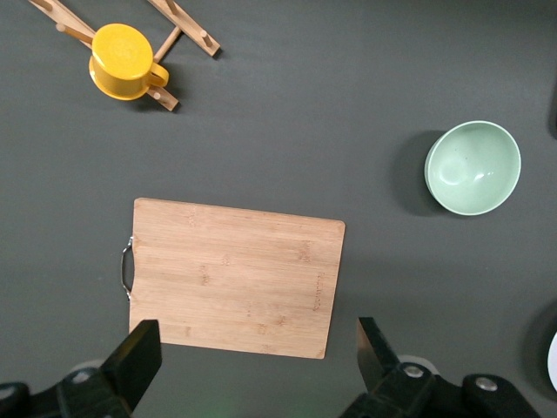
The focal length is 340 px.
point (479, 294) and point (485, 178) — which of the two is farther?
point (479, 294)

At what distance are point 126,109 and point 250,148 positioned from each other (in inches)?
7.70

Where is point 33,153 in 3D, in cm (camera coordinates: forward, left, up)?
(51.5, 38.2, 9.1)

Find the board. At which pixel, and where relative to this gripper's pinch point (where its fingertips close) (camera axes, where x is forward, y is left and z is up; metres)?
(231, 273), offset (0.378, 0.070, -0.036)

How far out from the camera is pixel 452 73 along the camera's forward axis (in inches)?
19.91

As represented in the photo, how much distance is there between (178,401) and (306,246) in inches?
14.15

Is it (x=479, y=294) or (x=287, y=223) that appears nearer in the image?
(x=287, y=223)

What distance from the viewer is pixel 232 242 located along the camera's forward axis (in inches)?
21.00

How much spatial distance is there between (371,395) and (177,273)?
494mm

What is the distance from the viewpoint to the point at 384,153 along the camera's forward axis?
52.4cm

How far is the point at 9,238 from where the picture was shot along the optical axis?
21.10 inches

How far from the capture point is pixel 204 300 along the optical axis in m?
0.549

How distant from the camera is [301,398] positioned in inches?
23.30

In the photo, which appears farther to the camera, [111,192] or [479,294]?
[479,294]

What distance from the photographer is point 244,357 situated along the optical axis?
576 millimetres

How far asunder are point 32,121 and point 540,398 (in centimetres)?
96.9

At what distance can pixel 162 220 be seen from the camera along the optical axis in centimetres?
52.6

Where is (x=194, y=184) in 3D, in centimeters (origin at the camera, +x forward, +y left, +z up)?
(52.8, 13.6, 4.5)
